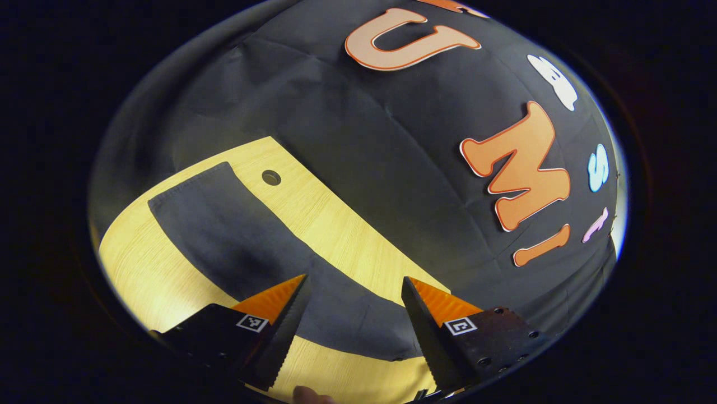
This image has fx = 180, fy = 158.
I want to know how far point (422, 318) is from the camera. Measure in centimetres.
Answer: Approx. 8.3 centimetres
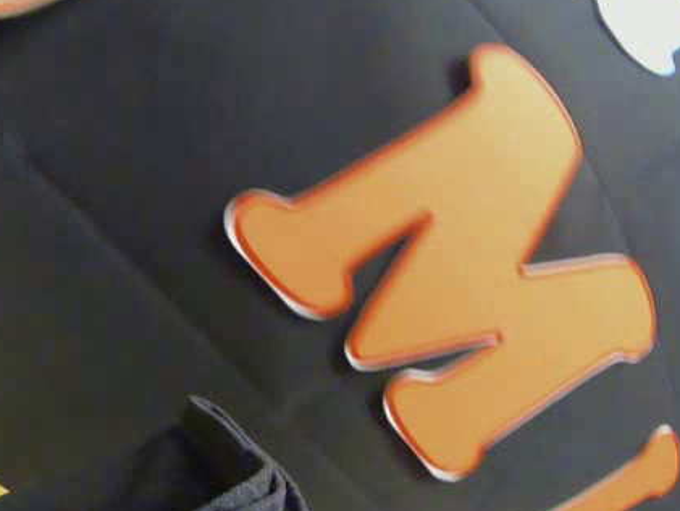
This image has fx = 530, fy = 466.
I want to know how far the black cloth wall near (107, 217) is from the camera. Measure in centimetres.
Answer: Approx. 38.8 centimetres
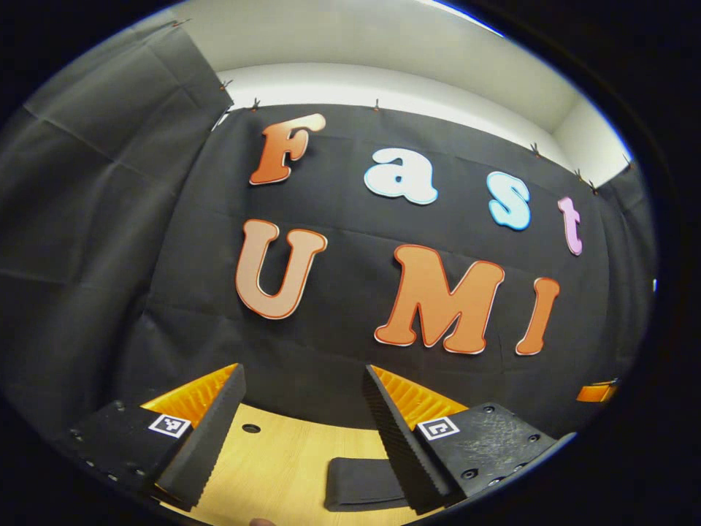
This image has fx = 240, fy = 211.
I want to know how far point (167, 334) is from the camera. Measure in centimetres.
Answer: Approx. 53.8 centimetres
